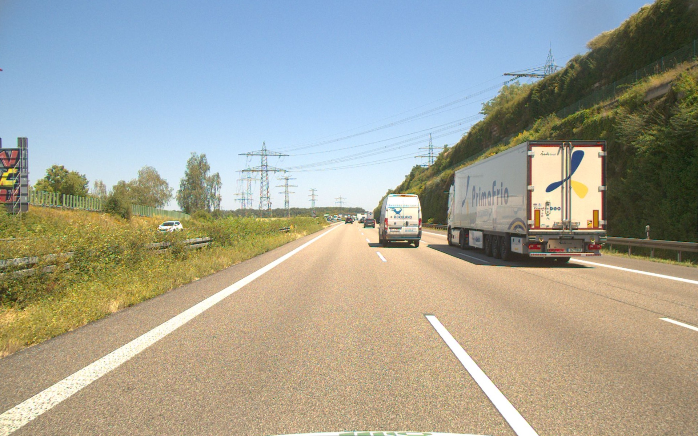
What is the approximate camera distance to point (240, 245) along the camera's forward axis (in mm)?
23472

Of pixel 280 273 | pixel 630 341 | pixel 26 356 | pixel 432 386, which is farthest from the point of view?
pixel 280 273

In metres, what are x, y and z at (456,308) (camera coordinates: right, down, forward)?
(1.74, 1.54, 10.05)

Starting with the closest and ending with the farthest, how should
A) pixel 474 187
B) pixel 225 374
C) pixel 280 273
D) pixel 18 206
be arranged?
pixel 225 374 → pixel 280 273 → pixel 474 187 → pixel 18 206

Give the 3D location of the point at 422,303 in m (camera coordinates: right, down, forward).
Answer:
(1.22, 1.53, 10.60)

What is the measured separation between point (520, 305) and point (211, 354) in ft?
19.8

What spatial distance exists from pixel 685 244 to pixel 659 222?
7.31 meters

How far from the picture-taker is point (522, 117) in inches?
2931

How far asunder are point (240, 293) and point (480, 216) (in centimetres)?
1666

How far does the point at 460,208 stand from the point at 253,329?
24230mm

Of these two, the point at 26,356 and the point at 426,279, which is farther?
the point at 426,279

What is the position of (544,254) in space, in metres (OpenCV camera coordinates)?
(5.89, 1.20, 18.23)

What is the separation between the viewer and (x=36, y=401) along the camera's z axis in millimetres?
4872

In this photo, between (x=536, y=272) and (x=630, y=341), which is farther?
(x=536, y=272)

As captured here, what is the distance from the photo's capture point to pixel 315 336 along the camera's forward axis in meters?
7.58

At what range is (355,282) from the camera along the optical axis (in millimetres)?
14112

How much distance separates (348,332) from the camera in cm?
795

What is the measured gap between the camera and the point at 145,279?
41.1 ft

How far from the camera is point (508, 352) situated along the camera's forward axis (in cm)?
673

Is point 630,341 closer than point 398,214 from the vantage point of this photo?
Yes

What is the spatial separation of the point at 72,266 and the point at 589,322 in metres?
9.07

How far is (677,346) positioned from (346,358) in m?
4.13

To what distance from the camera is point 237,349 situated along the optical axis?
22.4 ft
